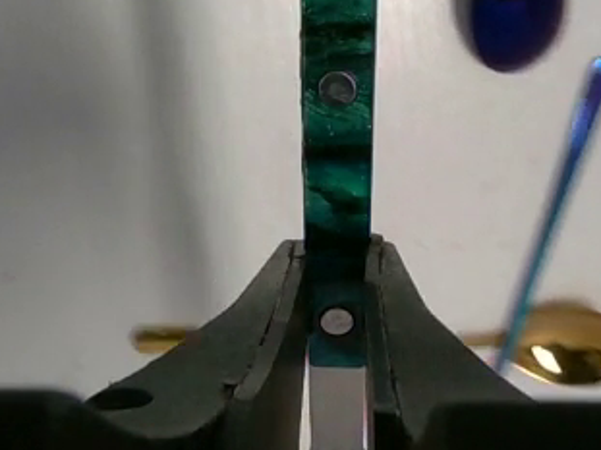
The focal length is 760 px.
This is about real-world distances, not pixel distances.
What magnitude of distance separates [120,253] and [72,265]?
18mm

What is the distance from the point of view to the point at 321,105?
12.3 centimetres

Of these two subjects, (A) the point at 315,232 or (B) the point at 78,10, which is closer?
(A) the point at 315,232

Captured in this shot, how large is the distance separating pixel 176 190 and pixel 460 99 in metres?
0.11

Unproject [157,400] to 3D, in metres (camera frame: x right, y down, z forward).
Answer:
(-0.013, 0.016, 0.074)

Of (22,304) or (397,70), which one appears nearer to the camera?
(397,70)

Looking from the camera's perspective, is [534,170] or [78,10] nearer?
[78,10]

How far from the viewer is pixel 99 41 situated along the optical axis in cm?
25.9

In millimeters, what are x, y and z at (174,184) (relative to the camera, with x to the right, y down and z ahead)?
(-46, -15, 284)

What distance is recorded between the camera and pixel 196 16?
25.9 cm

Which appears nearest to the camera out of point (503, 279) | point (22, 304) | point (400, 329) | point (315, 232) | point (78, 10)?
point (400, 329)

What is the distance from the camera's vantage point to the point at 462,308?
0.32 meters

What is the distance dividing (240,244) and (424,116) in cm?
8.6

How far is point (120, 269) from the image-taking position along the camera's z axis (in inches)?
11.63

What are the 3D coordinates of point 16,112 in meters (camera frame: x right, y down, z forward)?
(-0.097, -0.039, 0.266)

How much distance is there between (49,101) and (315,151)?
0.550ft

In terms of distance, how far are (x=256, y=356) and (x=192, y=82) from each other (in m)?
0.19

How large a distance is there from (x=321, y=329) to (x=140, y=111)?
0.516 feet

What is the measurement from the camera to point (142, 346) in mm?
311

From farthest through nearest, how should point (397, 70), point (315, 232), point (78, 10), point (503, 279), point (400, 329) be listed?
point (503, 279) → point (397, 70) → point (78, 10) → point (315, 232) → point (400, 329)

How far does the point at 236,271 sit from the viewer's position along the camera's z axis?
30.2 centimetres

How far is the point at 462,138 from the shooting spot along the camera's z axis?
29.1 centimetres

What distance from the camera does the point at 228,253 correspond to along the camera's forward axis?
0.30 metres
